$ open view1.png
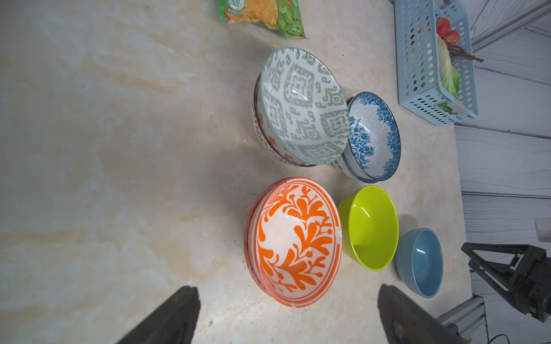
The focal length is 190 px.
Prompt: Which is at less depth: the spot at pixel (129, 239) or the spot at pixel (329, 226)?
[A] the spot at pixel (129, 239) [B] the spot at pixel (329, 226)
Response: [A] the spot at pixel (129, 239)

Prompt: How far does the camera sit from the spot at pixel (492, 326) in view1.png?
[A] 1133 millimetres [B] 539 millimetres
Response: [B] 539 millimetres

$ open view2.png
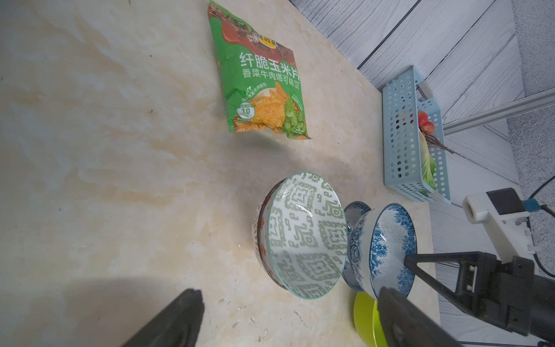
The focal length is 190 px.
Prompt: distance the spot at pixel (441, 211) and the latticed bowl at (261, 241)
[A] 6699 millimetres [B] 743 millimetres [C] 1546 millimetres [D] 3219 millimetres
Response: [B] 743 millimetres

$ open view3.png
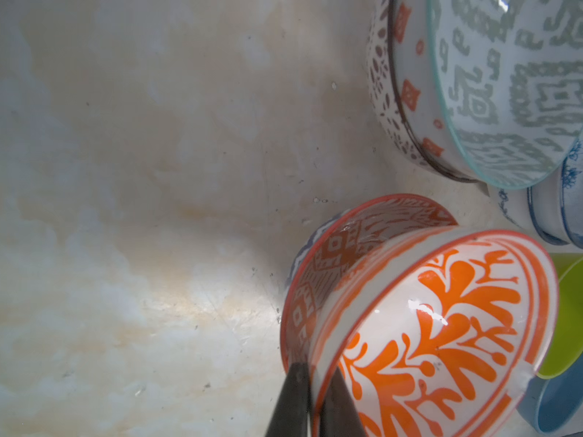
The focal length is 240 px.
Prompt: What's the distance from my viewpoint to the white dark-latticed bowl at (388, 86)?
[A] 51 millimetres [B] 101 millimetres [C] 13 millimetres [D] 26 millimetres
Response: [B] 101 millimetres

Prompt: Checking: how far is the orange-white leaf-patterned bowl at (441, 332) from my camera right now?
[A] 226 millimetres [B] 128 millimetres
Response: [B] 128 millimetres

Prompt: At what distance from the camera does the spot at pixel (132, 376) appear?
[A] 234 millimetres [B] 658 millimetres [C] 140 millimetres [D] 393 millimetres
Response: [C] 140 millimetres

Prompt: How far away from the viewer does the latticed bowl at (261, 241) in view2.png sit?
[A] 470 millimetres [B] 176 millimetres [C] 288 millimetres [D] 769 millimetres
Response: [B] 176 millimetres

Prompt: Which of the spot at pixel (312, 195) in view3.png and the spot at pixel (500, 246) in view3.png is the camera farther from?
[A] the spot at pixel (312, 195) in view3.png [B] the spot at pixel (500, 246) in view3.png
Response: [A] the spot at pixel (312, 195) in view3.png

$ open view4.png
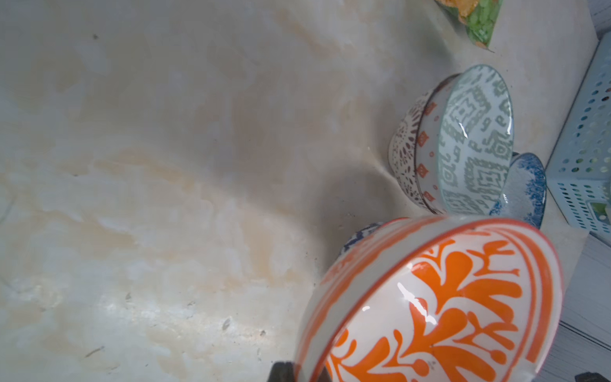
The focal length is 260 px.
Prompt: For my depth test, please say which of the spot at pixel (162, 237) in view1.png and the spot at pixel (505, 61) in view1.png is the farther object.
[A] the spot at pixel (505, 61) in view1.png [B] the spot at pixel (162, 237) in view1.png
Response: [A] the spot at pixel (505, 61) in view1.png

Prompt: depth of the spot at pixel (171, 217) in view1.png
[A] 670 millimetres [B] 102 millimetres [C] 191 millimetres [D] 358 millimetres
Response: [C] 191 millimetres

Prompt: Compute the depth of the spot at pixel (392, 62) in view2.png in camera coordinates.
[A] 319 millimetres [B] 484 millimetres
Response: [B] 484 millimetres

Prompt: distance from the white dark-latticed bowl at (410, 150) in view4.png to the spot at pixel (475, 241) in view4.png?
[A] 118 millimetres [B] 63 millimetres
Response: [A] 118 millimetres

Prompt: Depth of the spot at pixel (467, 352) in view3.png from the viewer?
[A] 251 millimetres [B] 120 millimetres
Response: [B] 120 millimetres

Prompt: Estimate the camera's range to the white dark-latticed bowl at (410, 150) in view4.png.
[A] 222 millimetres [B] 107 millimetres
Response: [A] 222 millimetres

